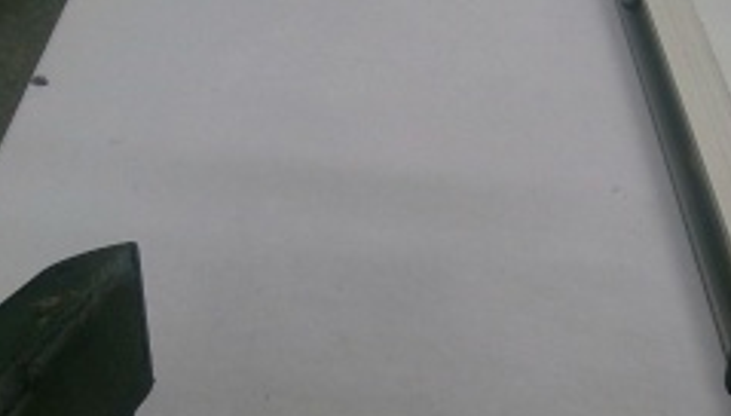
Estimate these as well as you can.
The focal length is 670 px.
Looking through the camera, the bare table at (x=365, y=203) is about 0.168 meters away.
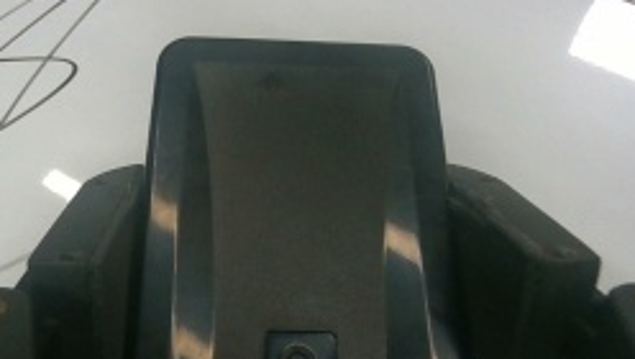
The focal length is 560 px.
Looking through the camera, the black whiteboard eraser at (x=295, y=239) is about 0.077 meters away.
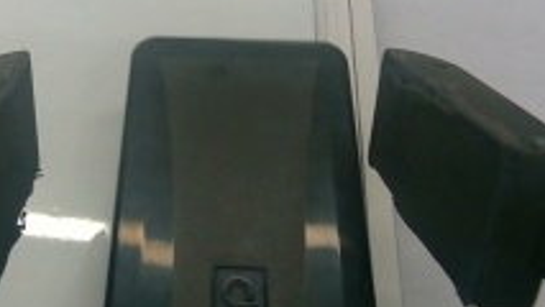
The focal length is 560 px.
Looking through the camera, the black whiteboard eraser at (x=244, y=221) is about 0.112 meters away.
